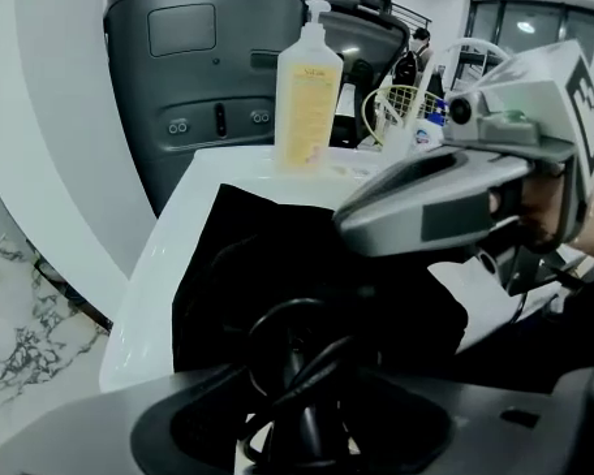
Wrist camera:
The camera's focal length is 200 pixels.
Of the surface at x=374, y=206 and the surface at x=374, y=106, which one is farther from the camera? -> the surface at x=374, y=106
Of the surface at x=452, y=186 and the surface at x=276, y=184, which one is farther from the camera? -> the surface at x=276, y=184
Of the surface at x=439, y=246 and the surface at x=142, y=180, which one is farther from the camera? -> the surface at x=142, y=180
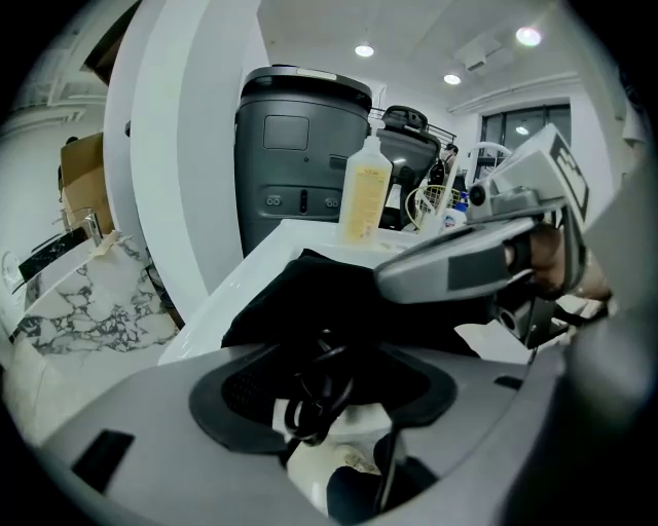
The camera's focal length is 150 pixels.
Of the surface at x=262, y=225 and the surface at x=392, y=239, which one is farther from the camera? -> the surface at x=262, y=225
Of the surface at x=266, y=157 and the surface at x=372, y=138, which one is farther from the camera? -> the surface at x=266, y=157
